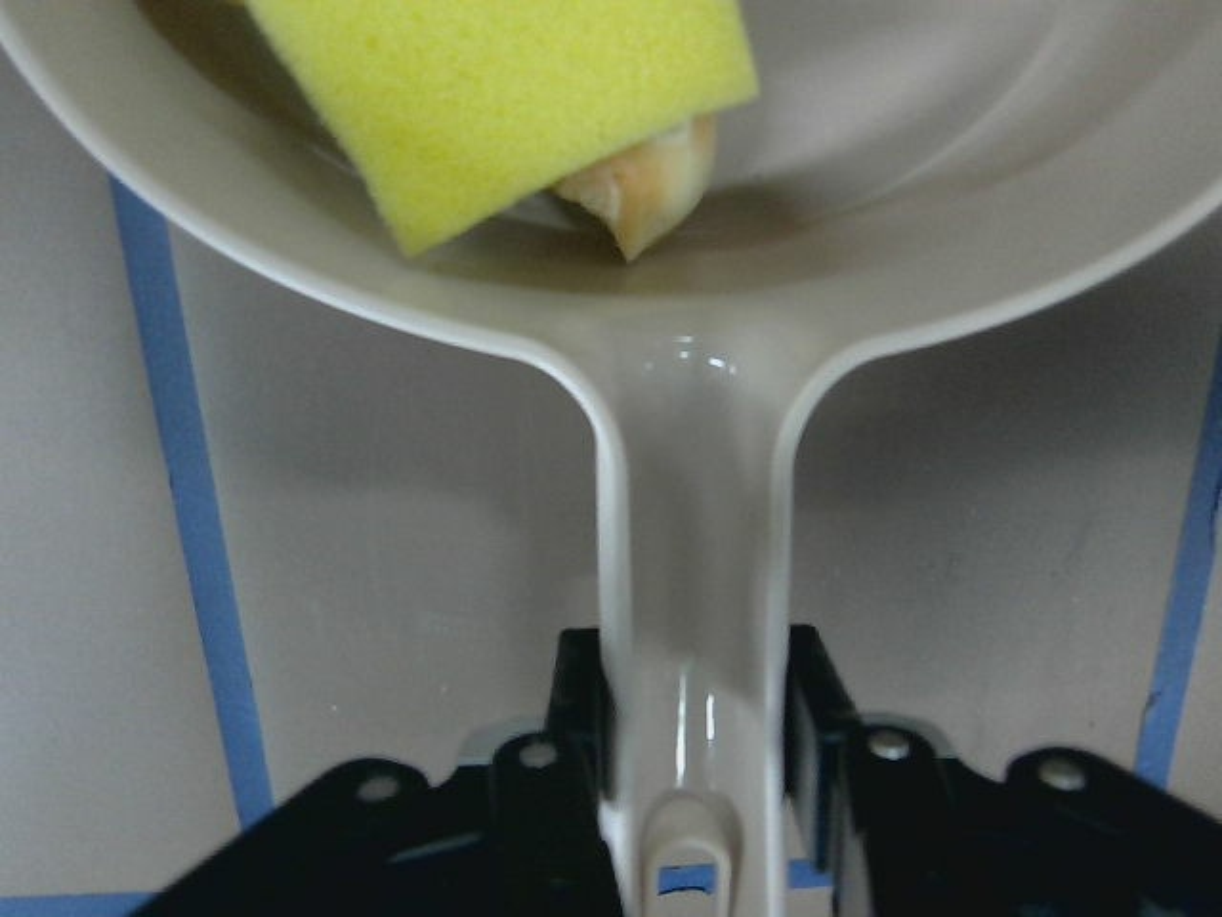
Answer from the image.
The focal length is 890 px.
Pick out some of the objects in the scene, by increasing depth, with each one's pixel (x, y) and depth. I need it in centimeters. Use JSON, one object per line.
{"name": "yellow sponge", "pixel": [451, 113], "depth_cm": 13.7}
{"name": "garlic clove", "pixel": [646, 190], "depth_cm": 15.8}

